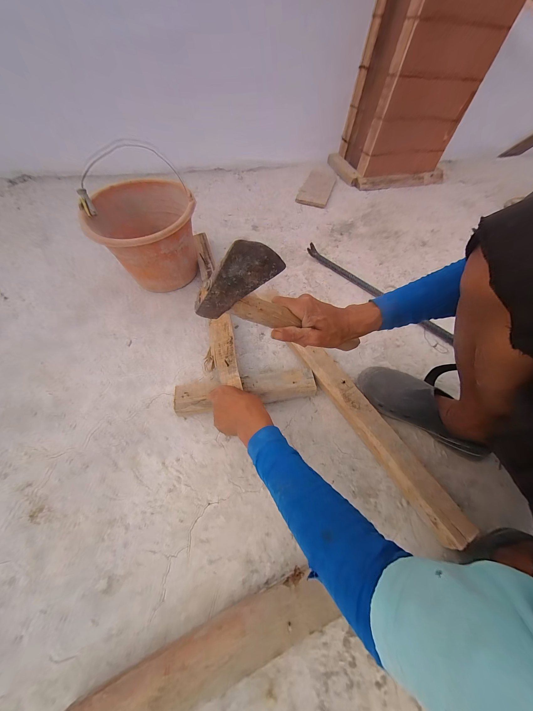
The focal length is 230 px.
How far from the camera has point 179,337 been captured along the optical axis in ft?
1.931

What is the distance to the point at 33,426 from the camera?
45.8 cm

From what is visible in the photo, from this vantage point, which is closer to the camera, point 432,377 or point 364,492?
point 364,492

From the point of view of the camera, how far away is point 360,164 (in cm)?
107.2

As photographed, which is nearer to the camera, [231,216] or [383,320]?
[383,320]

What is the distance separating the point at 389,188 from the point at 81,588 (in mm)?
1606

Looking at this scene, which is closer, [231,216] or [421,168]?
[231,216]

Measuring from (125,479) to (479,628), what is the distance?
0.490 metres

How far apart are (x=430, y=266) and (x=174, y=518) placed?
103.2 centimetres

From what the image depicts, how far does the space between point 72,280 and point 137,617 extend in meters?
0.777

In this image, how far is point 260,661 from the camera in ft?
0.944

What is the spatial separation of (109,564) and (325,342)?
0.488 m

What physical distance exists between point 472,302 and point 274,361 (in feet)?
1.296

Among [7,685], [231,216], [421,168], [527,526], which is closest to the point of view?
[7,685]

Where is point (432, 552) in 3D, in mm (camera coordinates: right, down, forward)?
(276, 328, 378)

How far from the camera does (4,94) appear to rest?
833 millimetres

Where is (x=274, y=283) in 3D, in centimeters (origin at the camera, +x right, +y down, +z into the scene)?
(2.5, -22.0, 69.6)

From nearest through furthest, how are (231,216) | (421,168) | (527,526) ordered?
(527,526) < (231,216) < (421,168)

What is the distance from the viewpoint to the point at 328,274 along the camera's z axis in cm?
73.9

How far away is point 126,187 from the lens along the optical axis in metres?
0.604

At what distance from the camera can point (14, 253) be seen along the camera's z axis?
27.89 inches

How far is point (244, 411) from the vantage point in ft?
1.167

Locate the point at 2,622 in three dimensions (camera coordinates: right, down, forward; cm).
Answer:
(-37.2, 37.7, 32.1)
